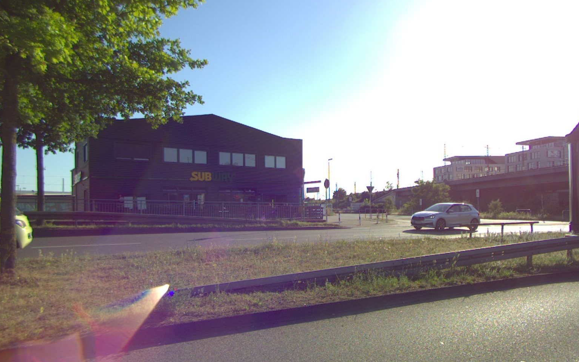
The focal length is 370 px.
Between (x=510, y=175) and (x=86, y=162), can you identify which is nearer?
(x=86, y=162)

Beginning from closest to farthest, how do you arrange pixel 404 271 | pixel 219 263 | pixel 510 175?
pixel 404 271 → pixel 219 263 → pixel 510 175

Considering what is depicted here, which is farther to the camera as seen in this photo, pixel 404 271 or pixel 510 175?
pixel 510 175

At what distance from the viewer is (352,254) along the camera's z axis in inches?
366

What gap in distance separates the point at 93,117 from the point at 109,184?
20825mm

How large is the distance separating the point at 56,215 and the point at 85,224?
19.8ft

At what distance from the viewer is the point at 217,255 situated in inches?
331

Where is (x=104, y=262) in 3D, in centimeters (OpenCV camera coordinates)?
(-369, 156, 727)

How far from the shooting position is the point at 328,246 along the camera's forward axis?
995 cm

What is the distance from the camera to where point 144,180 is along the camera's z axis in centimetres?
2686

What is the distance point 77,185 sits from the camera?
93.0 ft

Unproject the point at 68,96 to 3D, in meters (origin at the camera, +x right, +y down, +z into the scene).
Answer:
(-4.23, -1.54, 7.14)

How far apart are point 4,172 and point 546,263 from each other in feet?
33.9

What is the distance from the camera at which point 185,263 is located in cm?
750

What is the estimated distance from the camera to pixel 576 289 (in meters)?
6.30

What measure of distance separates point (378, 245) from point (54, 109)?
8280 millimetres

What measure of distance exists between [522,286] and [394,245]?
430cm

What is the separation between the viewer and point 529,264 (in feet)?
24.8

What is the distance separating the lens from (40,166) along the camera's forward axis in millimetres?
14728

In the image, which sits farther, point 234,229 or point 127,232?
point 234,229

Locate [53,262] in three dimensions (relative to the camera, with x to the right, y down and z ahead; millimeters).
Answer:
(-4691, 1550, 7233)

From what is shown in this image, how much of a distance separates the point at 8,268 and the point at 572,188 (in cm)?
2018

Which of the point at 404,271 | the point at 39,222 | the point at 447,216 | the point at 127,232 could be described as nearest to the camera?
the point at 404,271
